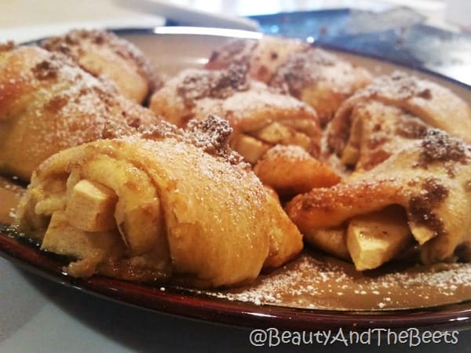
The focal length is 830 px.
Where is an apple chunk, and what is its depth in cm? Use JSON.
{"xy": [377, 237], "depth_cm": 28.6}
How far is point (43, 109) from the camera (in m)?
0.318
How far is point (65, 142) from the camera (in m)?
0.316
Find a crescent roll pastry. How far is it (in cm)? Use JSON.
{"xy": [158, 209], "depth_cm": 24.9}
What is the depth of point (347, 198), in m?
0.296
